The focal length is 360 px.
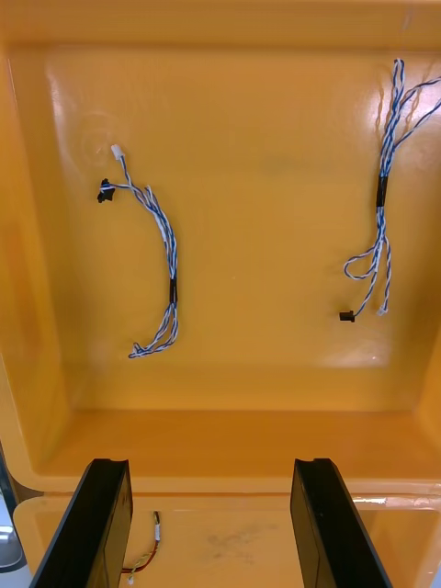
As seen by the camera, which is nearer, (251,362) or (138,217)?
(138,217)

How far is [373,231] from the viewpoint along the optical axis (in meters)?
0.250

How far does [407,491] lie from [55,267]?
302 millimetres

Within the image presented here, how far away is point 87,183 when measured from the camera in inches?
9.29

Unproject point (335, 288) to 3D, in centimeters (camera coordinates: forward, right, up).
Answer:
(26.6, 9.0, 0.4)

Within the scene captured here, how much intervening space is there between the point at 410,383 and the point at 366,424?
0.165 ft

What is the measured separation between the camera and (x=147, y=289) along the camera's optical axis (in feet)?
0.874

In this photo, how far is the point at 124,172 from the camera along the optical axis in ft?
0.764

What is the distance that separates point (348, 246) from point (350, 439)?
15.5 cm

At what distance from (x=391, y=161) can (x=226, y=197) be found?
0.352 feet

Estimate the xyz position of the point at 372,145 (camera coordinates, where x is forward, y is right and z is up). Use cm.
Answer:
(22.8, 10.1, 9.4)

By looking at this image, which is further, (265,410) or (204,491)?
(265,410)

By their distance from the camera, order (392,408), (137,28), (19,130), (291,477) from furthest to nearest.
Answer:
1. (392,408)
2. (291,477)
3. (19,130)
4. (137,28)

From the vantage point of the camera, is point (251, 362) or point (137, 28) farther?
point (251, 362)

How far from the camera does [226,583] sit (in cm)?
41.2

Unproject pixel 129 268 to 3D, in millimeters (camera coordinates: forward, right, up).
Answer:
(260, -60, 18)

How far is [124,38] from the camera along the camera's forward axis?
0.202 m

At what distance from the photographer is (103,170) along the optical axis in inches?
9.16

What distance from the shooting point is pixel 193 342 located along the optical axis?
0.934 feet

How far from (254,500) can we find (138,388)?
125 millimetres

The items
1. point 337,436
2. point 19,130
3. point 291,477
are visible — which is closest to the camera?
point 19,130

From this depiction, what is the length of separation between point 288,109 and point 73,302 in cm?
19.9

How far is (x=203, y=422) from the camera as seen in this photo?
0.303 meters
